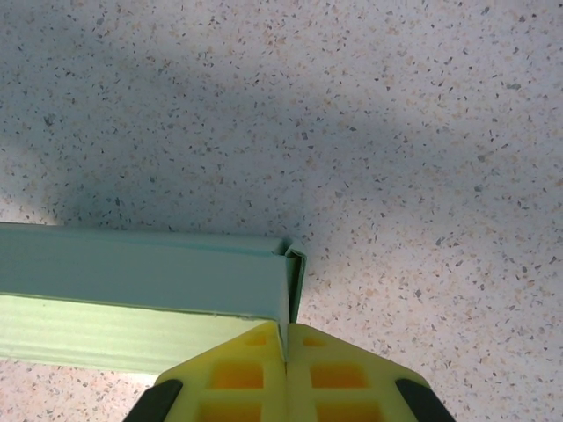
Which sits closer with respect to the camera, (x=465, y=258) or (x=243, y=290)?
(x=243, y=290)

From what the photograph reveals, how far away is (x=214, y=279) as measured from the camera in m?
0.10

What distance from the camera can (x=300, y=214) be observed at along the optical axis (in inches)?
8.00

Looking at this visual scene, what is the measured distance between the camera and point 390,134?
0.653 ft

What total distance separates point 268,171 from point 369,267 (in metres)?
0.08

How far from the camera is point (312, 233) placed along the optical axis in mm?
202

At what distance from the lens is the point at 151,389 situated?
0.202 ft

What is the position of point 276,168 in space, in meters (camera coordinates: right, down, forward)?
(-0.004, -0.027, 0.206)

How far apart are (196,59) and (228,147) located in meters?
0.06

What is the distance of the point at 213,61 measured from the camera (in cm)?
21.2

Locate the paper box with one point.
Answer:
(142, 277)

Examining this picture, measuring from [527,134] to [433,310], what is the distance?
11.2cm

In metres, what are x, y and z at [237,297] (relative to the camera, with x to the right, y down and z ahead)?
(-0.011, 0.021, 0.086)

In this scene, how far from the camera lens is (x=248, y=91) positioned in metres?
0.21

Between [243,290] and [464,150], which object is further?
[464,150]

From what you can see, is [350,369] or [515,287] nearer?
[350,369]

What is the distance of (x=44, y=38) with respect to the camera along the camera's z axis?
0.23 m

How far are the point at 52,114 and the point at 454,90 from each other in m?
0.25
